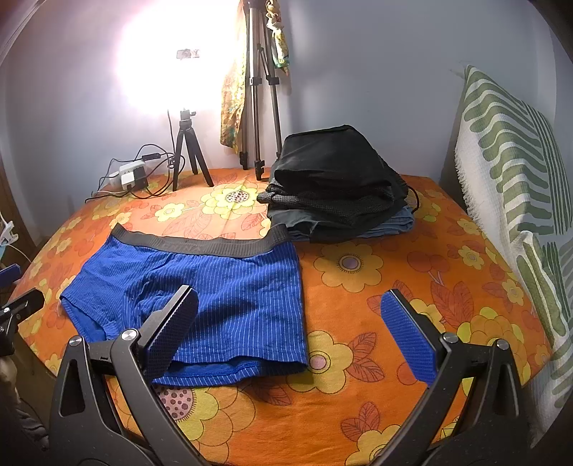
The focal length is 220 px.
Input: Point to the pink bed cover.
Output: not in this picture
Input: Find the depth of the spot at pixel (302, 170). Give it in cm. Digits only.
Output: 31.3
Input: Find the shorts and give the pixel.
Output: (222, 298)
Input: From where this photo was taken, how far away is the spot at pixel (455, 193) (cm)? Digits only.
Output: 50.0
